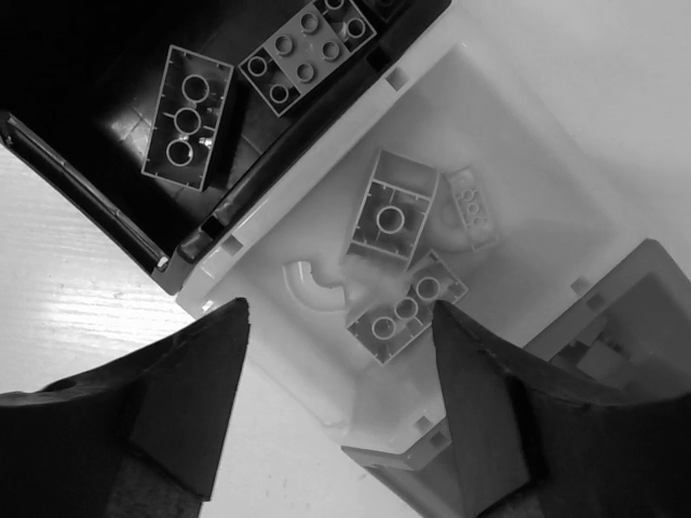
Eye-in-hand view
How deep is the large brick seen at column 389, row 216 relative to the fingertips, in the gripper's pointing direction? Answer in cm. 6.5 cm.
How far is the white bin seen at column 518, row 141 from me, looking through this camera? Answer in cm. 17.7 cm.
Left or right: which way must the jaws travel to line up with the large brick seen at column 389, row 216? Right.
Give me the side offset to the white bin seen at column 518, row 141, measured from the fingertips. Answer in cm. Right by 7.4 cm.
